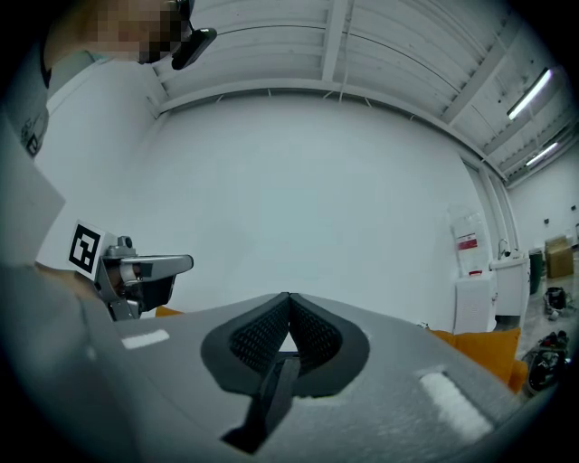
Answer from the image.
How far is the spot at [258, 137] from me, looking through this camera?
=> approx. 875 mm
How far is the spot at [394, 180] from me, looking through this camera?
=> approx. 791 mm
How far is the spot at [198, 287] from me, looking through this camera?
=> approx. 591 mm
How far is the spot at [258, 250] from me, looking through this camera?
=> approx. 659 mm
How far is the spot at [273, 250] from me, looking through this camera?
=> approx. 660 mm
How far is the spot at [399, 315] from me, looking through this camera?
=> approx. 552 mm
